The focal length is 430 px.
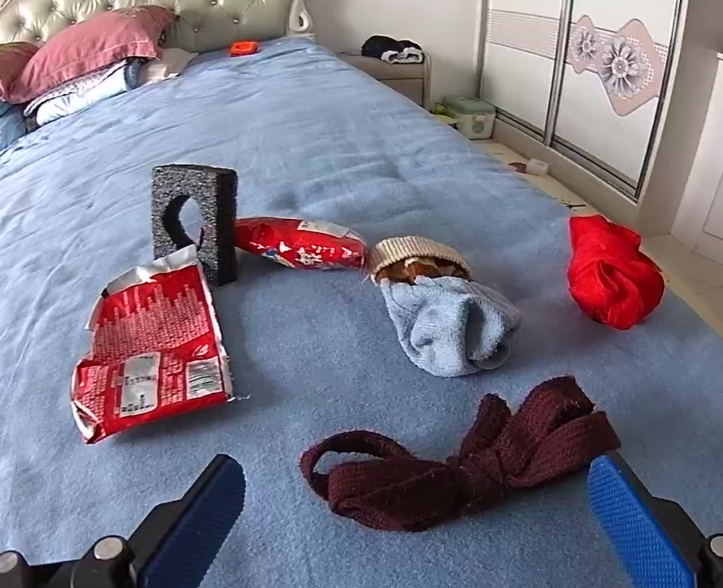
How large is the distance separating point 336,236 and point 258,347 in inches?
2.82

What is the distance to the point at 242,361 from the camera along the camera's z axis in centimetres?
19.7

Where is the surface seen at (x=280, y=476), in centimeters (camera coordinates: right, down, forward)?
(-3.2, 6.7, 14.8)

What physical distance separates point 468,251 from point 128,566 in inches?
10.00

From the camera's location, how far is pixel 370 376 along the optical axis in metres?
0.185

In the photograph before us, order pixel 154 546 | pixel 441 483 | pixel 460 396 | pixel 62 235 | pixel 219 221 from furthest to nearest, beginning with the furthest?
pixel 62 235 → pixel 219 221 → pixel 460 396 → pixel 441 483 → pixel 154 546

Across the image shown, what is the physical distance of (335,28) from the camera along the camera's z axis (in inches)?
70.22

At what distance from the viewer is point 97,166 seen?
52.1 centimetres

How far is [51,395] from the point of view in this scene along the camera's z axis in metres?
0.190

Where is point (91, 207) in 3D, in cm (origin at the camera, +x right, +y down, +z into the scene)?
(-29.8, -10.0, 39.6)

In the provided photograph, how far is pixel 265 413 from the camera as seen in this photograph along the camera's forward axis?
17.2 cm

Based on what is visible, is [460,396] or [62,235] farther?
[62,235]

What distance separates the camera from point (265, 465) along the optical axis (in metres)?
0.153

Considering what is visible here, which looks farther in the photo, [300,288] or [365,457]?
[300,288]

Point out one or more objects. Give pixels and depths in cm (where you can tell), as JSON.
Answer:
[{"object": "dark maroon sock", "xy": [464, 472], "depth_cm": 12.1}, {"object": "torn red snack wrapper", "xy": [154, 354], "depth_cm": 19.3}, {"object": "grey foam block", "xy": [196, 221]}]

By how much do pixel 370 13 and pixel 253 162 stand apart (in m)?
1.834

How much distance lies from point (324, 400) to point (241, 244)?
11.8cm

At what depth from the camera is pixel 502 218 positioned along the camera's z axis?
311 mm
